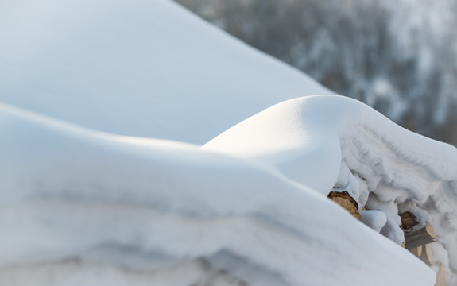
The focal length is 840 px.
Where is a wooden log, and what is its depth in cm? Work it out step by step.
Position in the image: (420, 237)
Edge pixels: (405, 244), (433, 231)
Size in pixels = √((433 − 405)² + (244 − 231)²) = 31 px
Actual size ≈ 12.0 cm
Depth = focal length × actual size / size in pixels = 840 × 12.0 / 31 = 325.2 cm
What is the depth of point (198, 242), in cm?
215.1
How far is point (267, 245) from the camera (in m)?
2.24
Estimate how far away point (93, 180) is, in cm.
202.1
